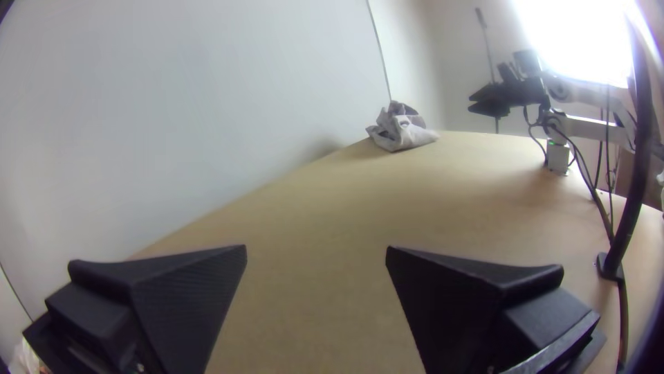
the surface at (x=369, y=241) distance from lens (meters) = 0.305
viewer distance to the surface at (x=319, y=129) (meters) = 0.888
true distance the surface at (x=389, y=219) to the surface at (x=319, y=129) (meters) = 0.620
camera proximity the surface at (x=467, y=116) vs the surface at (x=365, y=83) = surface at (x=365, y=83)
distance from camera to the surface at (x=389, y=219) (meters) = 0.342
distant one of the surface at (x=428, y=107), the surface at (x=348, y=354) = surface at (x=428, y=107)
